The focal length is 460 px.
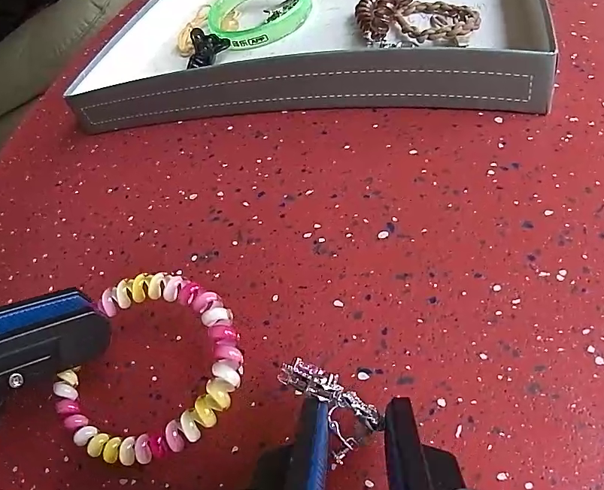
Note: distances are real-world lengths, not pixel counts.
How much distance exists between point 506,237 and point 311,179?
8.9cm

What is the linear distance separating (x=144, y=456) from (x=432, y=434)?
0.090 m

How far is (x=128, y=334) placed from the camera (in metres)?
0.186

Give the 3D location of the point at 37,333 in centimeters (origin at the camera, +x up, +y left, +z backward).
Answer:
(-2.5, 8.3, -12.5)

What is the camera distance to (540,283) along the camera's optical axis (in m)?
0.148

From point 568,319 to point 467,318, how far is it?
36 mm

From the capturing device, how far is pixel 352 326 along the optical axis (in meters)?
0.160

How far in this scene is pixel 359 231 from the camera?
183 millimetres

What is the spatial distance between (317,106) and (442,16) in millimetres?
103

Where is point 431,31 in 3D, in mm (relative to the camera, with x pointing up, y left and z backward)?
(119, -67, -228)

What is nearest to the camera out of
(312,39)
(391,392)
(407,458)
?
(407,458)

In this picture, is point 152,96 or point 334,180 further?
point 152,96

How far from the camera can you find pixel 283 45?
0.918 ft

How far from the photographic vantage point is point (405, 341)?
0.495ft

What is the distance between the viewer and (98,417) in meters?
0.167

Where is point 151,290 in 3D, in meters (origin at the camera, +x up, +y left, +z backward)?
(-0.014, 0.051, -0.149)

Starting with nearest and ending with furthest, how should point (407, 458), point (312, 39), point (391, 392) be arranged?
point (407, 458)
point (391, 392)
point (312, 39)

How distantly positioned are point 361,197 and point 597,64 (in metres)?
0.164

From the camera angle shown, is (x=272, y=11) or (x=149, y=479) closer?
(x=149, y=479)

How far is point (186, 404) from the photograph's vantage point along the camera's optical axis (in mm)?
160

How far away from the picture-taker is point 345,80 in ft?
0.701

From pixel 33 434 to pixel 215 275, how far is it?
114 millimetres

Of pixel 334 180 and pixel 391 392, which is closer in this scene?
pixel 391 392
